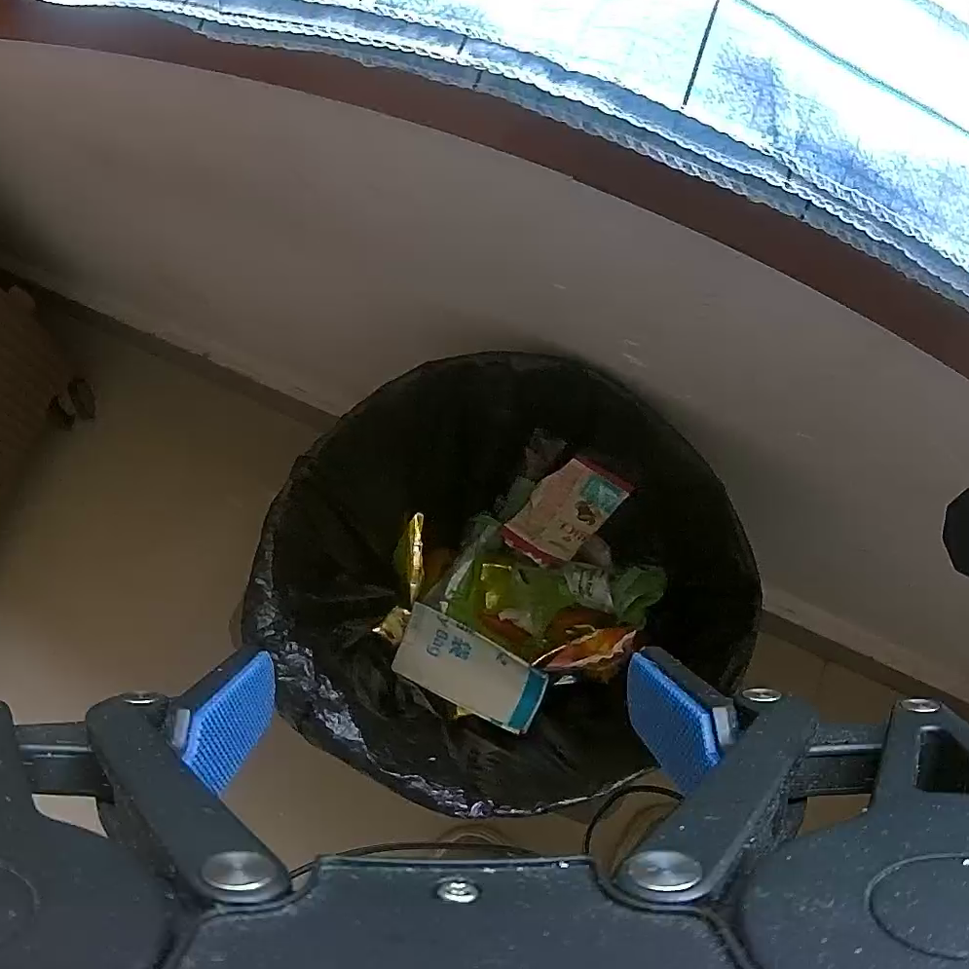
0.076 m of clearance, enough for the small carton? yes
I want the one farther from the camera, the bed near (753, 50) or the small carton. small carton
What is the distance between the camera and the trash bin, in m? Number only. 0.569
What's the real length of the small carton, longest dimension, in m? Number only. 0.119
